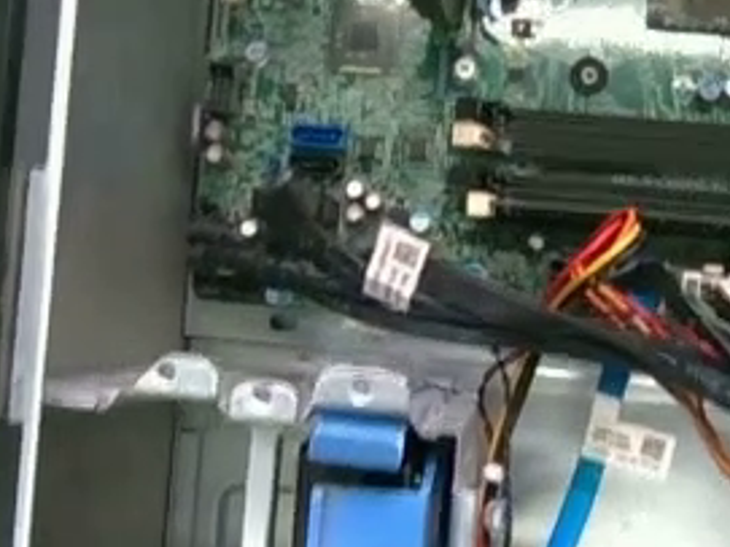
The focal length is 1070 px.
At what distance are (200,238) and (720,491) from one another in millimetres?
183

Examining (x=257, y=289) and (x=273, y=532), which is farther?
(x=257, y=289)

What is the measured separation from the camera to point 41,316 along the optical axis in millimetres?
195

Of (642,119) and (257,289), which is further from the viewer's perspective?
(257,289)

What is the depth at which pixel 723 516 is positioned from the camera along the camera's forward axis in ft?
1.10

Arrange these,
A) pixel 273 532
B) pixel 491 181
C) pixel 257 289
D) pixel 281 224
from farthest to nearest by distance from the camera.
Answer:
pixel 257 289 → pixel 491 181 → pixel 281 224 → pixel 273 532

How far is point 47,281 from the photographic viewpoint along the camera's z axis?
0.642 ft

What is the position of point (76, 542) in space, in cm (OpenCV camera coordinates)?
(-7.3, 6.9, 27.9)

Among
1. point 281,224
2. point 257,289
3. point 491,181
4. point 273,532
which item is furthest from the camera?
point 257,289

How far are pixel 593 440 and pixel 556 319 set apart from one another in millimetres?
50

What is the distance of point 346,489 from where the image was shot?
19.7 centimetres

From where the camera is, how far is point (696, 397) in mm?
276

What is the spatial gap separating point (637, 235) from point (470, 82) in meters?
0.09

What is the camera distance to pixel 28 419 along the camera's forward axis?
195mm

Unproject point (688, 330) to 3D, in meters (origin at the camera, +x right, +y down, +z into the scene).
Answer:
(0.085, 0.015, 0.274)

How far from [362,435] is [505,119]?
15.9 centimetres

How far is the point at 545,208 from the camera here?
0.31 metres

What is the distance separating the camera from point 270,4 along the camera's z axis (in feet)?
1.14

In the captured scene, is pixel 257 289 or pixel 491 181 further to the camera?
pixel 257 289

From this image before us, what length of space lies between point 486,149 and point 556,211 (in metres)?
0.03

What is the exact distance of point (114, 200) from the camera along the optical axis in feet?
0.90

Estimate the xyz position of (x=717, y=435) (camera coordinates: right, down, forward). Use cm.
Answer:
(11.3, 5.2, 33.1)
